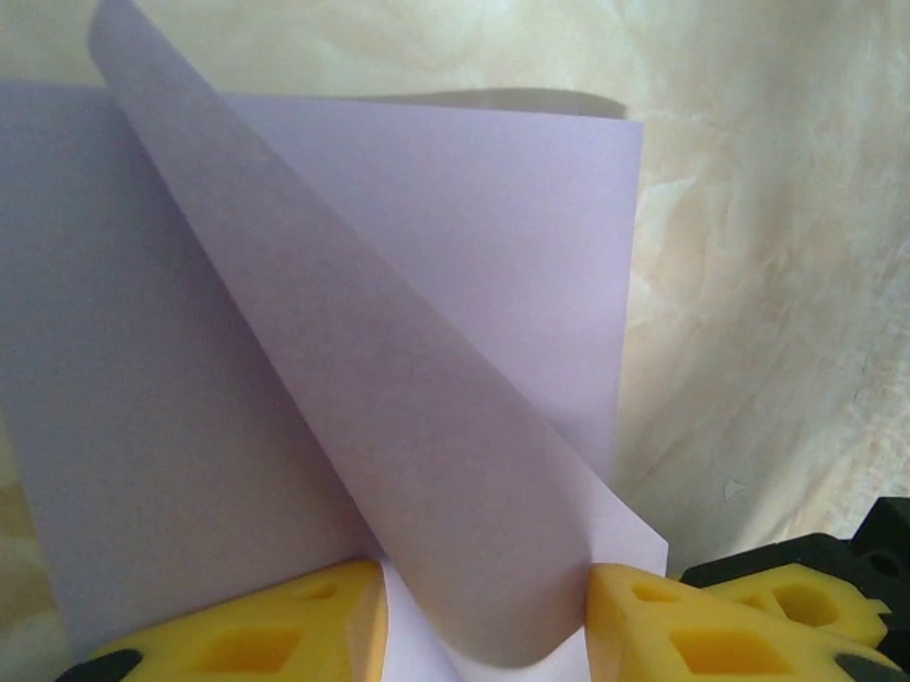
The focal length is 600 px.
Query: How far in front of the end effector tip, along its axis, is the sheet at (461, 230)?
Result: ~0.020 m.
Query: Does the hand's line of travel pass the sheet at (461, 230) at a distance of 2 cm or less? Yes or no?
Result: No.
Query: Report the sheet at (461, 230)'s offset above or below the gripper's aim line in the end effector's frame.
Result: Up: 0.052 m.
